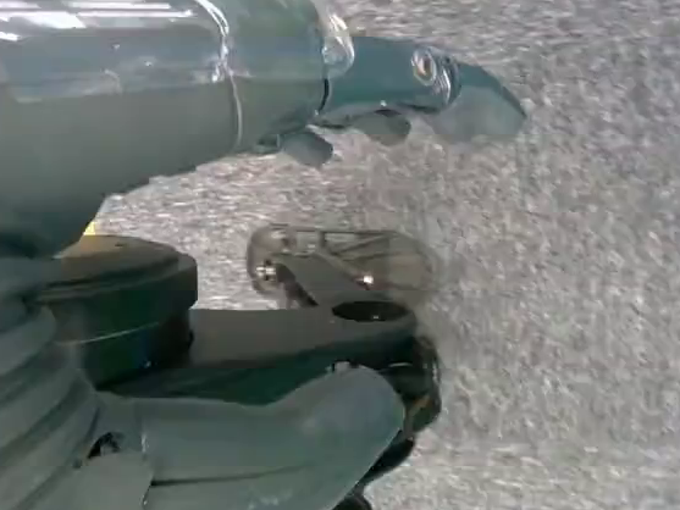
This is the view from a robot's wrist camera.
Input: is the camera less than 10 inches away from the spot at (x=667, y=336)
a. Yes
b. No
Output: b.
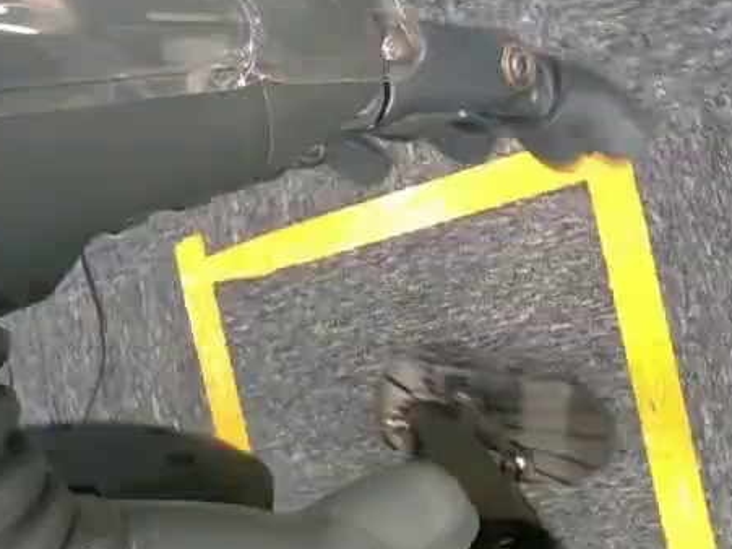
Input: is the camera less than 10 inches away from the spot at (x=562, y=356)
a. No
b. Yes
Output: a.
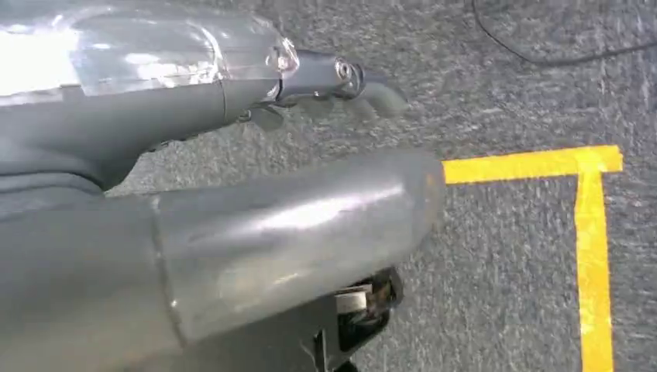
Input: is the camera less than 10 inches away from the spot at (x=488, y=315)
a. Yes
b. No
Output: b.
